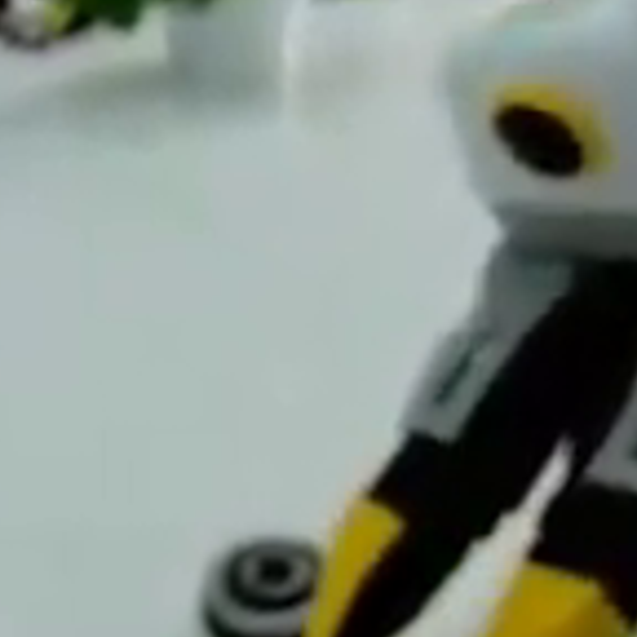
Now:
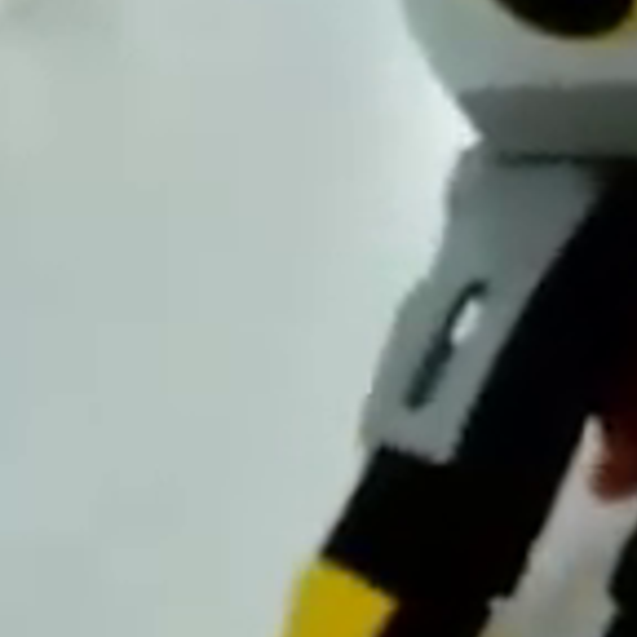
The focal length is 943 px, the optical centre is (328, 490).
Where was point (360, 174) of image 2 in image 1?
hidden
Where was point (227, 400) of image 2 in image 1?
hidden
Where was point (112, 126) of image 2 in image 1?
[419, 205]
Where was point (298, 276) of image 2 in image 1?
hidden
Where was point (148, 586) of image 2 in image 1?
hidden
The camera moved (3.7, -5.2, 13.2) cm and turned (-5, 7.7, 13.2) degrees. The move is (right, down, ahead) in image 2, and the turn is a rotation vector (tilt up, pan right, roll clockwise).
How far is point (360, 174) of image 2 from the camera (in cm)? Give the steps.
Same point in image 1: hidden, so can't triangulate
Depth ≈ 34.1 cm
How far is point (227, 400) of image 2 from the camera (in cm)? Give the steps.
Same point in image 1: hidden, so can't triangulate
Depth ≈ 24.5 cm
